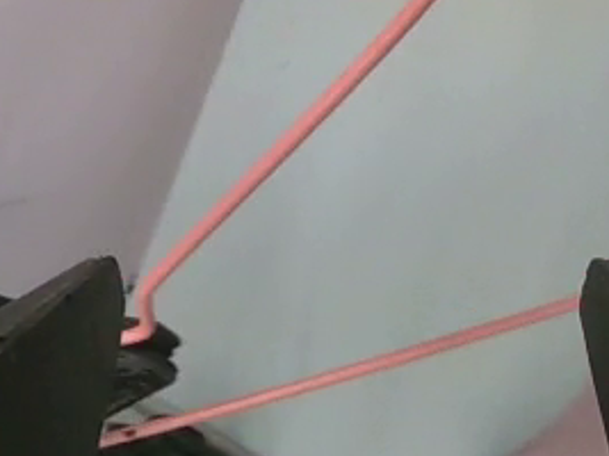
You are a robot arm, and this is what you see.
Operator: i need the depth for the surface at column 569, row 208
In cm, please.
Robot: 57.3 cm from the camera.
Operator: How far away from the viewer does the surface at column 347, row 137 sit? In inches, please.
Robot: 29.3 in from the camera.
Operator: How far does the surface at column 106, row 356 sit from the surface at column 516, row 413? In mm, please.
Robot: Best guess: 457 mm.
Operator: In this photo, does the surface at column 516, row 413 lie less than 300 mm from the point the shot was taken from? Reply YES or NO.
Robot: NO
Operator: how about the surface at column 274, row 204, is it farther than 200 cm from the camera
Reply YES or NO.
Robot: NO
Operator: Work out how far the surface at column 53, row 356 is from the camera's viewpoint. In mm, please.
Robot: Roughly 119 mm from the viewpoint.
